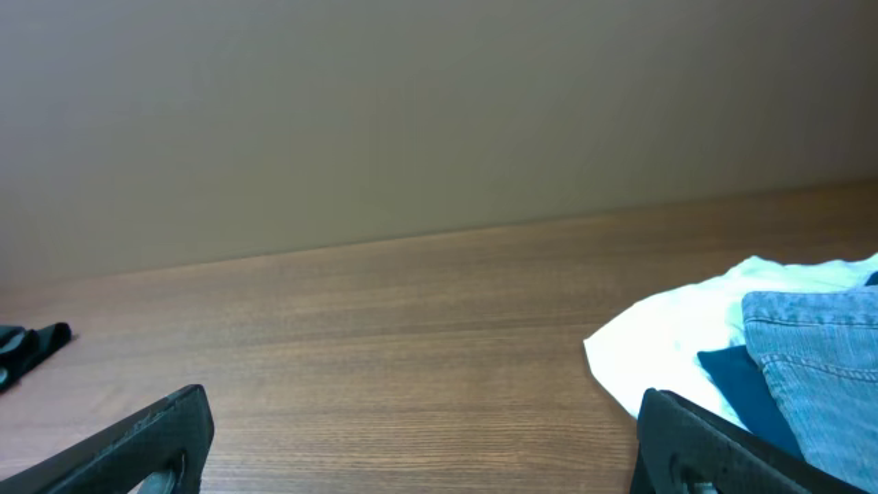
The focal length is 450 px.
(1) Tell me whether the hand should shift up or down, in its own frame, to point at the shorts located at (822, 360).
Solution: down
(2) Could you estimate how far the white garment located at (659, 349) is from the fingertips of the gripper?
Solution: approximately 30.1 cm
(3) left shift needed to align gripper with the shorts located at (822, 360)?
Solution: no
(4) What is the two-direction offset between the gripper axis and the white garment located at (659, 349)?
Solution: right by 17.0 cm and down by 14.1 cm
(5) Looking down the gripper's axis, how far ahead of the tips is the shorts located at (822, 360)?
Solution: approximately 15.8 cm
